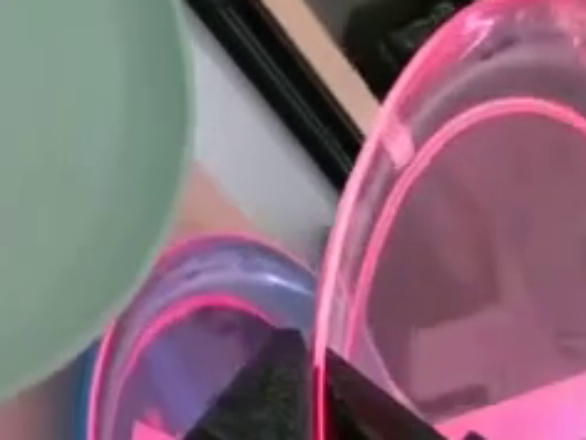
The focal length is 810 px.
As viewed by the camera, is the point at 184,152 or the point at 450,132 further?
the point at 184,152

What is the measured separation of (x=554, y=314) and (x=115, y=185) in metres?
0.096

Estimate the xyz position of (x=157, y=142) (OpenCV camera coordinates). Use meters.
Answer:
(-0.031, -0.017, 0.180)

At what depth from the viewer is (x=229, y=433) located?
0.074m

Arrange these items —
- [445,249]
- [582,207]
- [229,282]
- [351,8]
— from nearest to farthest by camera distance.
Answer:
[445,249] → [582,207] → [229,282] → [351,8]

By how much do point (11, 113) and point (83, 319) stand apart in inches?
2.57

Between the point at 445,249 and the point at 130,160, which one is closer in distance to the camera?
the point at 445,249

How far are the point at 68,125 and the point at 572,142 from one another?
11.0 centimetres

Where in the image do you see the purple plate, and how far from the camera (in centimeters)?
(170, 379), 22.1 centimeters

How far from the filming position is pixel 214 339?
23.8 centimetres

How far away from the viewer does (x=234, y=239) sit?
250mm

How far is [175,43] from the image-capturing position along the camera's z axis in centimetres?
19.3

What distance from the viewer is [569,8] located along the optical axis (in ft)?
0.510

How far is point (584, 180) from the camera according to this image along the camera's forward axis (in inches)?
6.93

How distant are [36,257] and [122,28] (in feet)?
0.215

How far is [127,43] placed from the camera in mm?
194

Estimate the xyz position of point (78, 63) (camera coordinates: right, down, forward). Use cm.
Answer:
(-5.2, -3.8, 19.2)

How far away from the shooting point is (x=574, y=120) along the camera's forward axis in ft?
0.568
